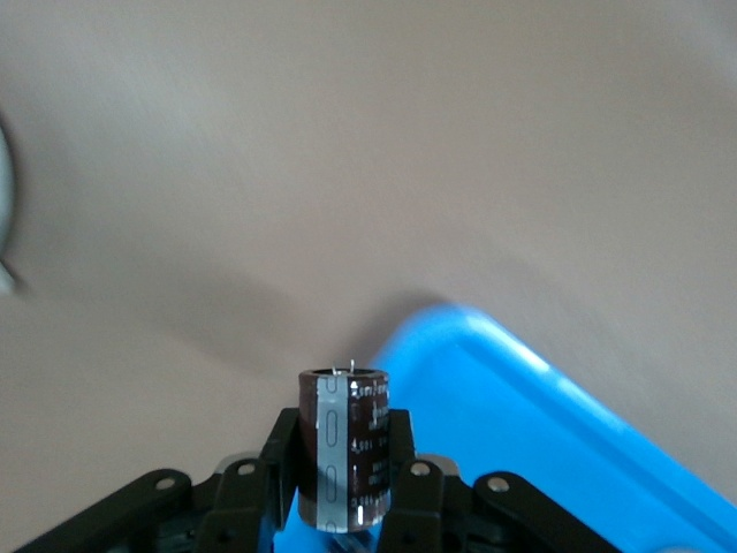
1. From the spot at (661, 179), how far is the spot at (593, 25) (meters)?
About 0.099 metres, straight-line.
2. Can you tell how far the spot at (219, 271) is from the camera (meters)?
0.255 metres.
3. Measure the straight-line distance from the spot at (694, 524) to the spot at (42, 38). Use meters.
Best guess: 0.477 metres.
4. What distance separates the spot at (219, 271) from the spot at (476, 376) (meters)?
I'd say 0.162 metres.
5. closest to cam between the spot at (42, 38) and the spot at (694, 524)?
It's the spot at (42, 38).
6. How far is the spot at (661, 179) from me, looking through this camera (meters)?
Close to 0.268 metres.
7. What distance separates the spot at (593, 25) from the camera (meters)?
The spot at (593, 25) sits about 0.259 metres away.
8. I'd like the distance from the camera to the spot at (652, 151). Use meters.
About 0.266 metres from the camera.
